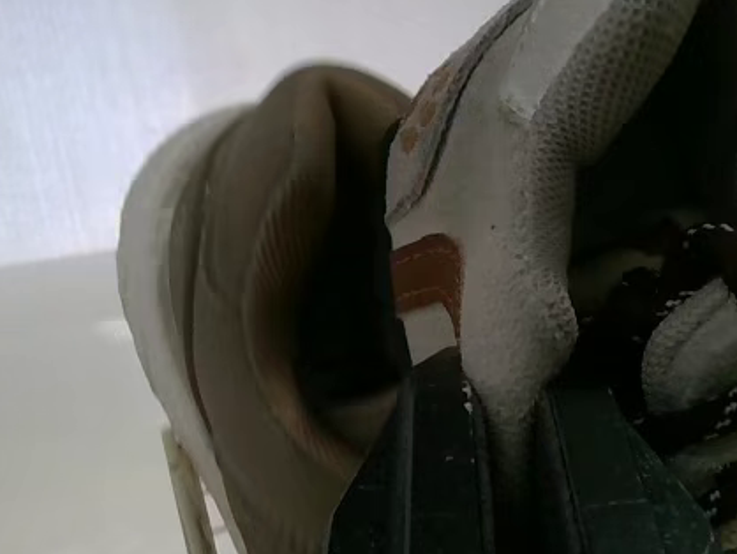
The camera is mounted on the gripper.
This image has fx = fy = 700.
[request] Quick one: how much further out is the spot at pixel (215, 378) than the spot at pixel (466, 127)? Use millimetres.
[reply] Around 41 millimeters.
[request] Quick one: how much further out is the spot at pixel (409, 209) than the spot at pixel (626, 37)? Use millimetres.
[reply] Around 35 millimeters.
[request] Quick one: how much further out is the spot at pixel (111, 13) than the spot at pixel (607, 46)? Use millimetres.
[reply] Around 539 millimeters.
